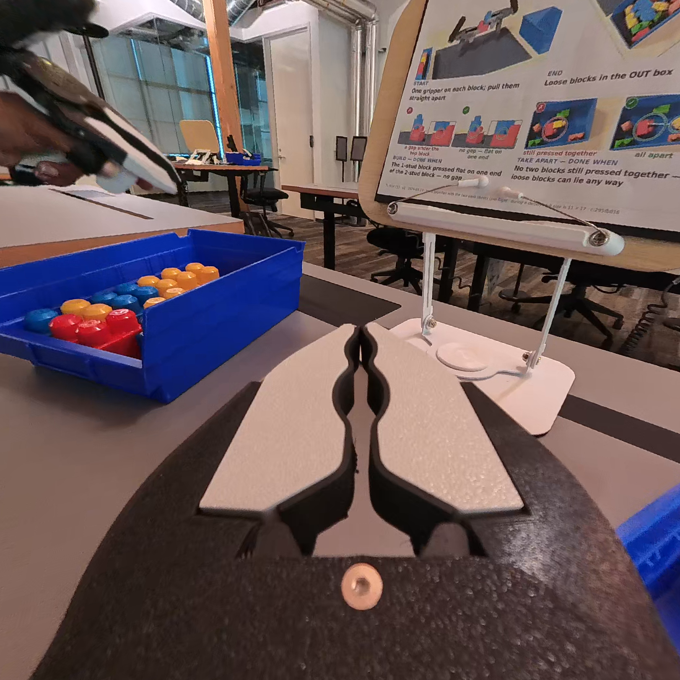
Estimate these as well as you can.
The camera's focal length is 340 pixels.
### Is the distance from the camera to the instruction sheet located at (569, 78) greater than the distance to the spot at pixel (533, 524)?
Yes

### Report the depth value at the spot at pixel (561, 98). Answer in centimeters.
The depth is 26.8 centimeters.

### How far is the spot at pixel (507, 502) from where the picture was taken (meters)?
I'd say 0.062 meters.

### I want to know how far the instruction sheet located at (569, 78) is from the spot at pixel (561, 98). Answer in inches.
About 0.6 inches apart.

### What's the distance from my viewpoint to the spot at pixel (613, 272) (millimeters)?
Its depth is about 1311 millimeters.

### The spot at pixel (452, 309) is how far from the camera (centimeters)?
Depth: 55.0 centimeters.

